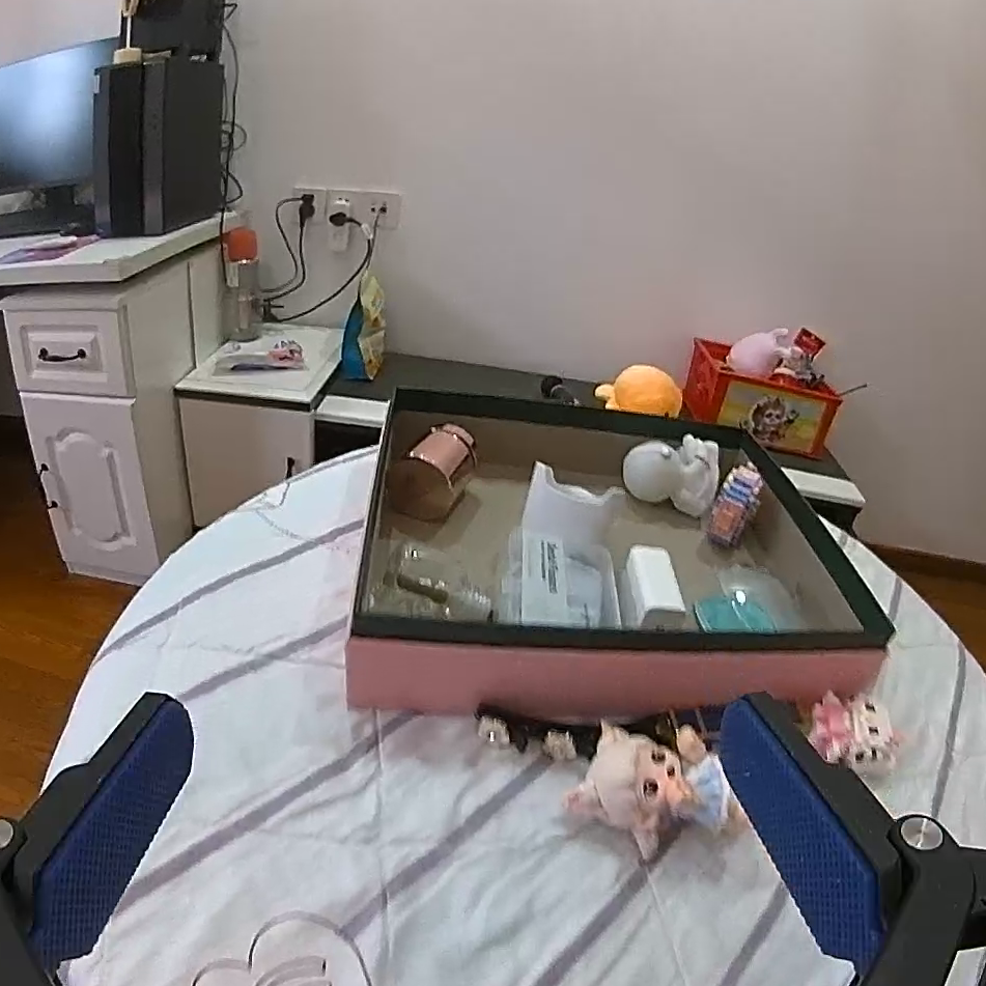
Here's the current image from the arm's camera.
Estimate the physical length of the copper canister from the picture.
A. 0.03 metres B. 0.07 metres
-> B
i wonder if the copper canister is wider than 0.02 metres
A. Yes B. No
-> A
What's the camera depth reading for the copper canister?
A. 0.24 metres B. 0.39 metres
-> B
